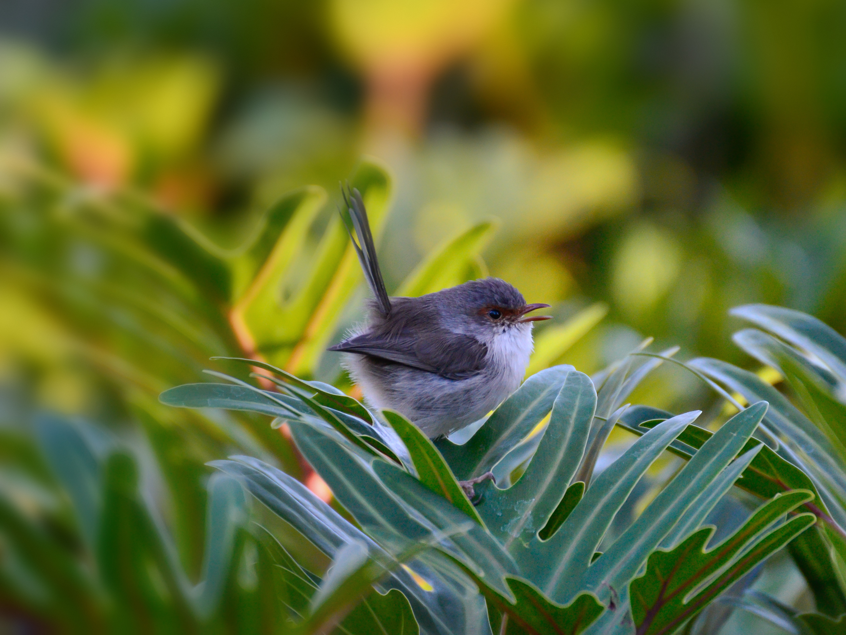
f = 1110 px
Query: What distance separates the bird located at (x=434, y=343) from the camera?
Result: It's about 17.1 in away.
